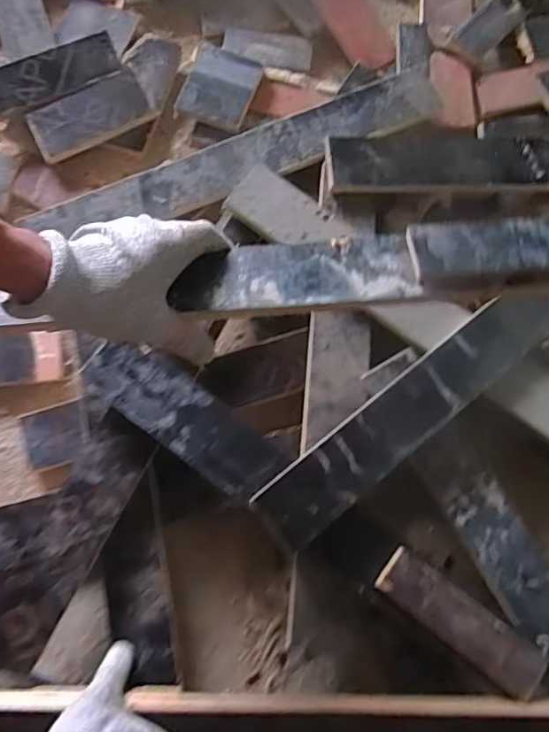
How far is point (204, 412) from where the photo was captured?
21.40 inches

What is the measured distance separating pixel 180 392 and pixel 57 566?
0.649 feet

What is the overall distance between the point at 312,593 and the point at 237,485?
119 millimetres

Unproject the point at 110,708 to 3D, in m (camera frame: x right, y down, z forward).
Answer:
(-0.134, 0.278, 0.456)

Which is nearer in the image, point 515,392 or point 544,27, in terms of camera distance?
point 515,392

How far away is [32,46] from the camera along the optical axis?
2.261ft

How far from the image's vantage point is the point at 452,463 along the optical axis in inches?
22.18

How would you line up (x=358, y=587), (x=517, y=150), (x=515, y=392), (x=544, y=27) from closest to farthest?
(x=358, y=587)
(x=515, y=392)
(x=517, y=150)
(x=544, y=27)

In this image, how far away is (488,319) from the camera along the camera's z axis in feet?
1.91

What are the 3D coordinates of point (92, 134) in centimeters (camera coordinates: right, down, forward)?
(-22.1, -28.1, 66.1)

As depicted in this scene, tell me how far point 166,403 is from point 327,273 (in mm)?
212

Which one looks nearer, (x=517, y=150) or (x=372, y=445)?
(x=372, y=445)

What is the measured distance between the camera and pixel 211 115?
669 millimetres

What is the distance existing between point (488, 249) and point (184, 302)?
0.755ft

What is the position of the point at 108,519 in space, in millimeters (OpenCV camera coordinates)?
(-161, 147, 536)

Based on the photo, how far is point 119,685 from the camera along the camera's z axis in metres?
0.49

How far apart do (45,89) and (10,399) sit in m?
0.37

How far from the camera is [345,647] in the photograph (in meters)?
0.54

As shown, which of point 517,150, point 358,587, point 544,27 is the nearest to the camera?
point 358,587

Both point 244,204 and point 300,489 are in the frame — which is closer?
point 300,489

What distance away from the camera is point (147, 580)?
1.797 feet

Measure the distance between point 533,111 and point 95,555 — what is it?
702 millimetres

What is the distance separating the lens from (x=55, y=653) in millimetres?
553
